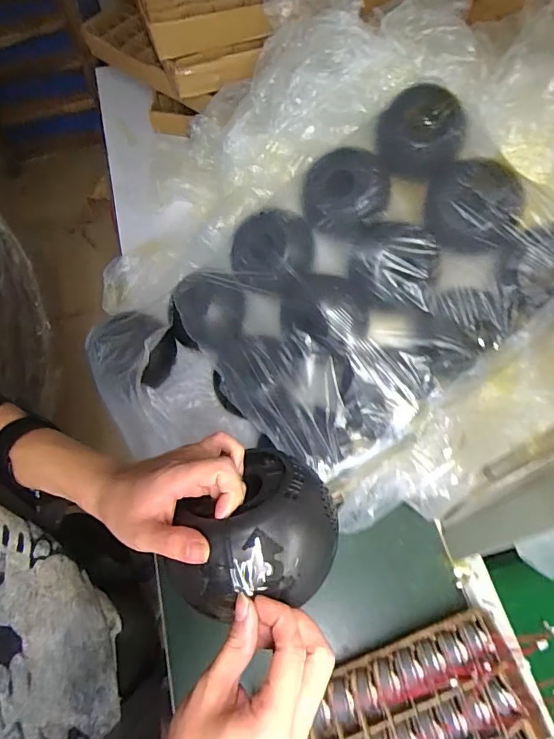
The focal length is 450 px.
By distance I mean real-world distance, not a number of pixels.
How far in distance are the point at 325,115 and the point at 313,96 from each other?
3.6cm

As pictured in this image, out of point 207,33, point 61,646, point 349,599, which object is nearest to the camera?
point 61,646

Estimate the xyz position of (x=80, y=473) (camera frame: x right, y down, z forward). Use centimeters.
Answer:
(-15.6, 8.3, 36.0)

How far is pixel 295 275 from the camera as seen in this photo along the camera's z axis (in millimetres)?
625

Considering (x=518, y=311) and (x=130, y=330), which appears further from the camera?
(x=130, y=330)

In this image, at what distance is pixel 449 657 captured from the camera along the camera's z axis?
534 mm

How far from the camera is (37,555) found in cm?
36.0

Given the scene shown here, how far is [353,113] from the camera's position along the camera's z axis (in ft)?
2.318

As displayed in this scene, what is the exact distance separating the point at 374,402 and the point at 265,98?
0.504 meters

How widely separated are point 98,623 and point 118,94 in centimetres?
128.0

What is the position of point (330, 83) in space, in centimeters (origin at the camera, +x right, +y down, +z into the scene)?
(8.3, -44.5, 70.9)

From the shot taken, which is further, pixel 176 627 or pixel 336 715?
pixel 176 627

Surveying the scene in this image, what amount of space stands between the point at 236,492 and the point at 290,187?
0.525 meters

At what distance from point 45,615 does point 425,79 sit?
788 millimetres

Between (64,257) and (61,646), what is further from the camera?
(64,257)

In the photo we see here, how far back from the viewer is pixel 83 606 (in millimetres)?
388

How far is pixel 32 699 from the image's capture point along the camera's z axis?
0.974ft

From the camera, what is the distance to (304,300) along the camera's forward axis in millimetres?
606

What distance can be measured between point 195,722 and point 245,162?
72.8cm

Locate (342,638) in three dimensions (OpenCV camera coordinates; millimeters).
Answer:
(89, 366, 619)

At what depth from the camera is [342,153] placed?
64.4 centimetres

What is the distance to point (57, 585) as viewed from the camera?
36.8cm

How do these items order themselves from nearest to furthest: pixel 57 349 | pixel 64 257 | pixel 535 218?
pixel 535 218, pixel 57 349, pixel 64 257
